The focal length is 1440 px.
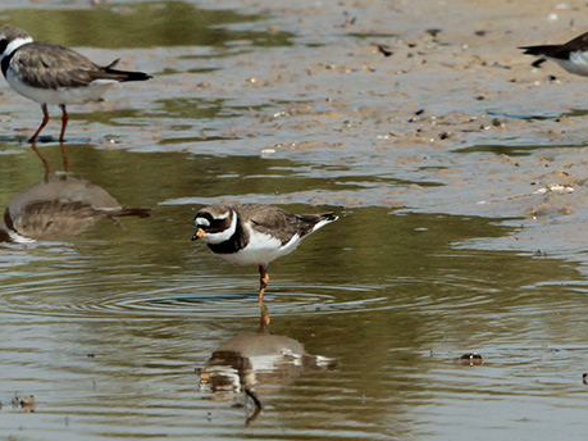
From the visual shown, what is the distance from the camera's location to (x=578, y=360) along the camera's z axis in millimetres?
7689

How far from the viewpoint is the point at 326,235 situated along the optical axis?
10.9 m

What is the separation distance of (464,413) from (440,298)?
218cm

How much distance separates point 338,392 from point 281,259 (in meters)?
3.19

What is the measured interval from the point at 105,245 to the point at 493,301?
10.4ft

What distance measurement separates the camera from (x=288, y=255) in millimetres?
10473

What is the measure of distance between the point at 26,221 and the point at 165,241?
5.01ft

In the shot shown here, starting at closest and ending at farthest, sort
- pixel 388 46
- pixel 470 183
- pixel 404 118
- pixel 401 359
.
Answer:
pixel 401 359 → pixel 470 183 → pixel 404 118 → pixel 388 46

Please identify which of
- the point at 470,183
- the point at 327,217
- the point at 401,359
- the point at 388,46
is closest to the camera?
the point at 401,359

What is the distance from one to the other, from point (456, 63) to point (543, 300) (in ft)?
29.1

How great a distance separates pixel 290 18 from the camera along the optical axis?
20.8m

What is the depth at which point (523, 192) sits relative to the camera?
1184 cm

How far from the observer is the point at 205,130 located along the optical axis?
14.9m

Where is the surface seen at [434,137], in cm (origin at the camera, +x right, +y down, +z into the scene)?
(138, -81, 1410)

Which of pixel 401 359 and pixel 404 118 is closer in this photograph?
pixel 401 359

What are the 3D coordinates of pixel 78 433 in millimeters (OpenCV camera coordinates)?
(-1001, 993, 6697)

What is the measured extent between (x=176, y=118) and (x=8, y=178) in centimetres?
276

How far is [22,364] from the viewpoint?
307 inches

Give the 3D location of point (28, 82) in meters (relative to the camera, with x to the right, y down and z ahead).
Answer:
(-2.74, -1.43, 14.86)

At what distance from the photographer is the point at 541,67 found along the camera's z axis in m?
17.5

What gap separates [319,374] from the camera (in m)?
7.57

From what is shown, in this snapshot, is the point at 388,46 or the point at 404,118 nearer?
the point at 404,118
